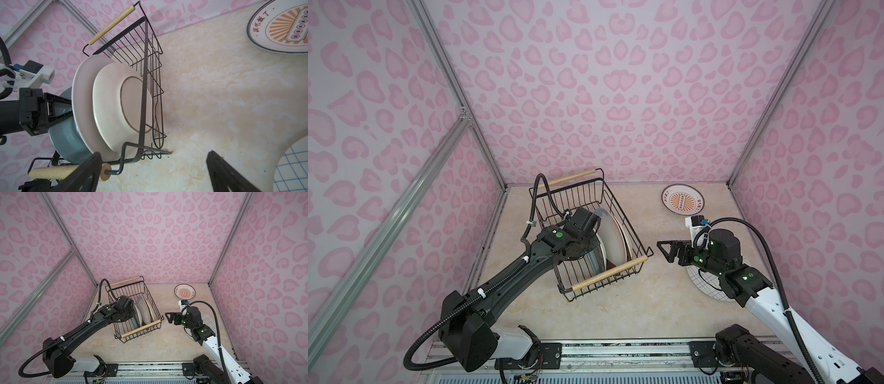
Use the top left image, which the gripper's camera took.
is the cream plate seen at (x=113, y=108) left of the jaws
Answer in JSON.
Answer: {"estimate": true}
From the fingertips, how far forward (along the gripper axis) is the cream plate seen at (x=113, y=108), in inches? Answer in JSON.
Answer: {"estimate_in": 4.2}
